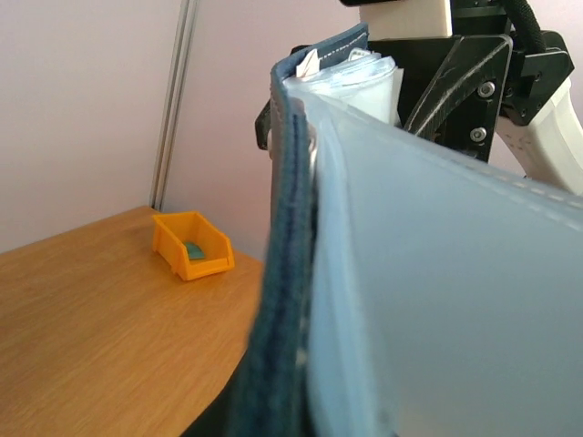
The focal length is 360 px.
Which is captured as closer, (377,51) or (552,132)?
(377,51)

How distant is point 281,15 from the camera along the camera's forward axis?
77.9cm

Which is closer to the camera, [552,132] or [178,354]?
[552,132]

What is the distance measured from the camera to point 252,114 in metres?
0.86

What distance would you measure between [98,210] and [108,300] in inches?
11.84

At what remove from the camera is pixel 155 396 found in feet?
1.64

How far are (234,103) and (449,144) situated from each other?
762mm

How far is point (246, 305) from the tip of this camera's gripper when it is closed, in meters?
0.66

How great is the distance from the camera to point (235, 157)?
2.988 feet

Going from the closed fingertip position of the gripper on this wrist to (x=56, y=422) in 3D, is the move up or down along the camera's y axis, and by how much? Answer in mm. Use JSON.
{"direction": "down", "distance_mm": 219}

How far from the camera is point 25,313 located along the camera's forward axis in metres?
0.56

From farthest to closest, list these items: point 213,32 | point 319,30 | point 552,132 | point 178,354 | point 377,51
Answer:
point 213,32 → point 319,30 → point 178,354 → point 552,132 → point 377,51

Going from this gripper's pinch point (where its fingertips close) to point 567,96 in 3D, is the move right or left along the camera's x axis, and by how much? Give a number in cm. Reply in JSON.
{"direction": "right", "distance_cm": 23.5}

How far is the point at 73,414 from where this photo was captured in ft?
1.46

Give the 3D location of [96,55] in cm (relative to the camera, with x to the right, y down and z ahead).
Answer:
(-37.1, -30.9, 68.1)

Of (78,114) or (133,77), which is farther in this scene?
(133,77)

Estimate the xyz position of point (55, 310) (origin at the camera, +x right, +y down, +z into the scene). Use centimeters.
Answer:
(-38.3, 15.6, 57.9)

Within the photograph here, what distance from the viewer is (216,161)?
0.93m

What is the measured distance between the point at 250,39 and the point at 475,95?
0.76 m

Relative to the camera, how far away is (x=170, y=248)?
756 mm

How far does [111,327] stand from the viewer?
584mm

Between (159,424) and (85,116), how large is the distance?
588 mm

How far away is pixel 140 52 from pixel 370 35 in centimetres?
73.3

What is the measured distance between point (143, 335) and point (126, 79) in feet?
1.76

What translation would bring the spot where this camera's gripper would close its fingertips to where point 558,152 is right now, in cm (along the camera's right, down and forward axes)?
(25.8, -9.4, 24.2)

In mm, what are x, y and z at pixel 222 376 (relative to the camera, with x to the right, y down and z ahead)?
(-104, 254, 561)

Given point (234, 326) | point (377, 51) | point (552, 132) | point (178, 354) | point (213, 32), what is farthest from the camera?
point (213, 32)
